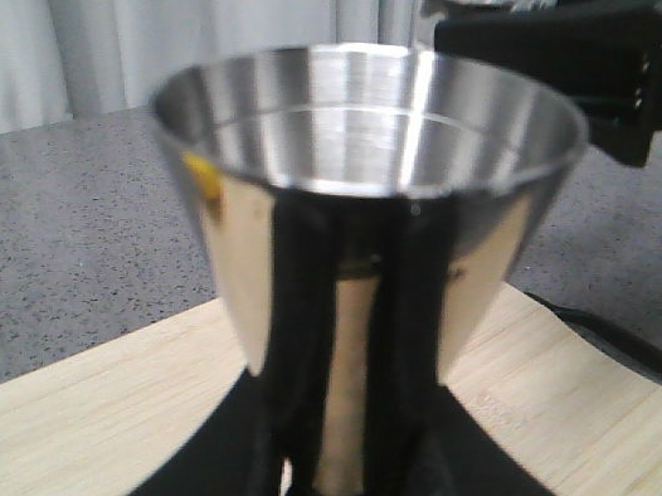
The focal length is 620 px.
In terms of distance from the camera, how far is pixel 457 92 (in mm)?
102

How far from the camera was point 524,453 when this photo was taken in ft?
0.75

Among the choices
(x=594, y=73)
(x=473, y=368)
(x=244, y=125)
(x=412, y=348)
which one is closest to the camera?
(x=412, y=348)

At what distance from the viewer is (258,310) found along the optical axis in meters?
0.07

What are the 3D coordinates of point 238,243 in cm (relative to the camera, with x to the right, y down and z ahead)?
(-0.9, 0.0, 6.1)

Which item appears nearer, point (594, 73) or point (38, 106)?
point (594, 73)

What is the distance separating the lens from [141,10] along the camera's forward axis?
0.54m

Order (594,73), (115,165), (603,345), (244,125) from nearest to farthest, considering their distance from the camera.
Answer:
(244,125) → (594,73) → (603,345) → (115,165)

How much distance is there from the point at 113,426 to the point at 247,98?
18.1 cm

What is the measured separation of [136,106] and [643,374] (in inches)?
18.85

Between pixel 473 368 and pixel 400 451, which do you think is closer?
pixel 400 451

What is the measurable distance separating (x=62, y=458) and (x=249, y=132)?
178 millimetres

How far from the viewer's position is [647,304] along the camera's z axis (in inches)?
13.10

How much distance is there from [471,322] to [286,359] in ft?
0.07

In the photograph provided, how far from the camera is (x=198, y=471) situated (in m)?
0.07

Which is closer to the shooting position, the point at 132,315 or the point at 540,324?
the point at 540,324

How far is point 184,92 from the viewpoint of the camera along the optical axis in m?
0.09

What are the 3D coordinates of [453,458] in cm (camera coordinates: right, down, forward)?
(1.4, 2.4, 7.3)

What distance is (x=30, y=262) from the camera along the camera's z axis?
14.20 inches

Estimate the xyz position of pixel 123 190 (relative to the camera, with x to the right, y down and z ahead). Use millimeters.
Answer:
(-145, -40, 436)

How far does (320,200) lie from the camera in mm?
52

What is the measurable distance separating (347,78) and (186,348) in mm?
197
